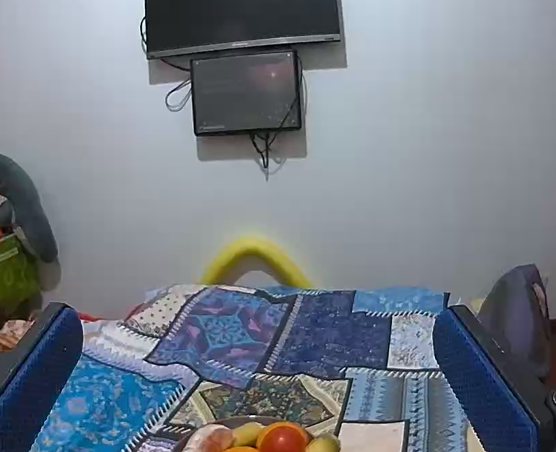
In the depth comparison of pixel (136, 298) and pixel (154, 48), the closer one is pixel (154, 48).
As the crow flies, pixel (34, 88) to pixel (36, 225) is 0.61 m.
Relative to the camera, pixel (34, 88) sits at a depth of 1.57 m.
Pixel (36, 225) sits 1.59 m from the camera.
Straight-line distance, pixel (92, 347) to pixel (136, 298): 1.08 m.
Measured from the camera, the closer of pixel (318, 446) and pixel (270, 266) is pixel (318, 446).
